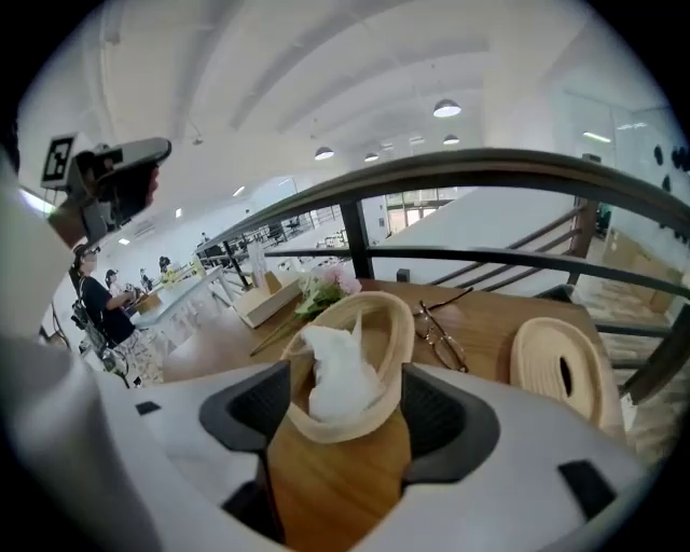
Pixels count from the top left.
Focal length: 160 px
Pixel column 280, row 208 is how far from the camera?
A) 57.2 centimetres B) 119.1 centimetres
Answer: A
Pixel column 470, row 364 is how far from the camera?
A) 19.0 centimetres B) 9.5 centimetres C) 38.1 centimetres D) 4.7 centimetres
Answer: A
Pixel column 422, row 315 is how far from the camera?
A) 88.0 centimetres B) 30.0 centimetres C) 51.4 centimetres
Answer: B
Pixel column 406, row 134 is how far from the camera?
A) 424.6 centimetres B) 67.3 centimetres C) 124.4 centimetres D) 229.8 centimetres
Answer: A
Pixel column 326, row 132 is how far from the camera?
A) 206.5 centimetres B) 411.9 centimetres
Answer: B
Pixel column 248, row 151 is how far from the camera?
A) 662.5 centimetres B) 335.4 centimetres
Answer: B
